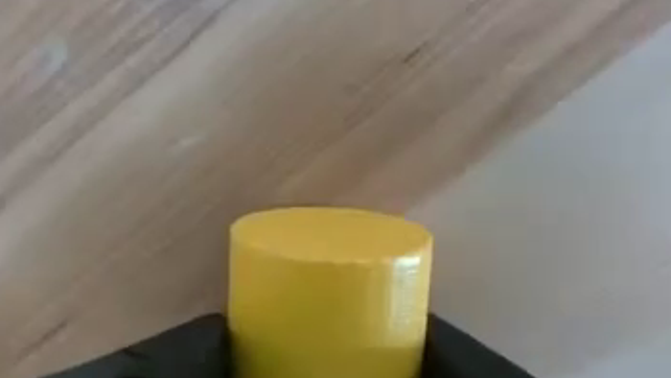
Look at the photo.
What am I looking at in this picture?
This is a close view of a smooth yellow cylinder between dark gripper fingers, with a blurry wood-grained surface and a pale grey area behind it.
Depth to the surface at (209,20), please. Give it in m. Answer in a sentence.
Along the camera's viewing axis, the surface at (209,20) is 0.101 metres out.
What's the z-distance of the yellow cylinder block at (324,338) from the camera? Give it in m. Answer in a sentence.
The camera depth at the yellow cylinder block at (324,338) is 0.083 metres.
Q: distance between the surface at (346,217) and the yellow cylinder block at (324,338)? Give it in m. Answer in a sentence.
The surface at (346,217) and the yellow cylinder block at (324,338) sit about 0.025 metres from each other.
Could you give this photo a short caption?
A glossy yellow cylinder held between dark gripper fingers above a wooden surface.
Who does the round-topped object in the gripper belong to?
The photo gives no sign of who owns it, so I can't tell.
